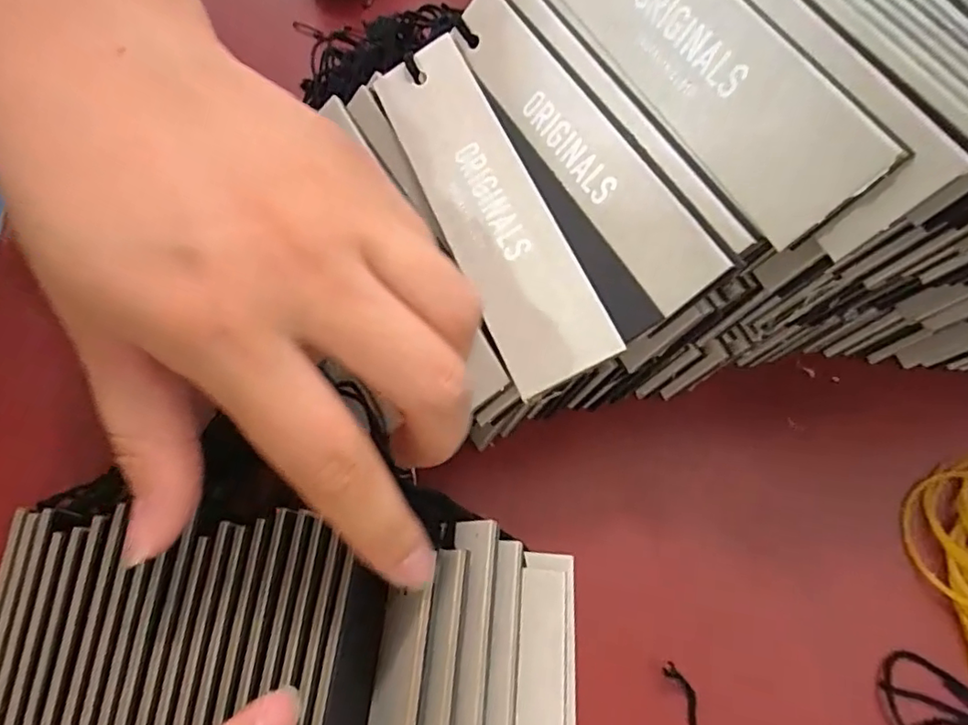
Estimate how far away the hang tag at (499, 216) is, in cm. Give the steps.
Endpoints: (403, 66), (578, 376)
True size ≈ 11.1 cm
Size in pixels = sqrt((578 - 403)^2 + (376 - 66)^2) = 356 px
Focal length ≈ 580 px
Distance from the camera = focal length * true size / size in pixels = 580 * 11.1 / 356 = 18.1 cm
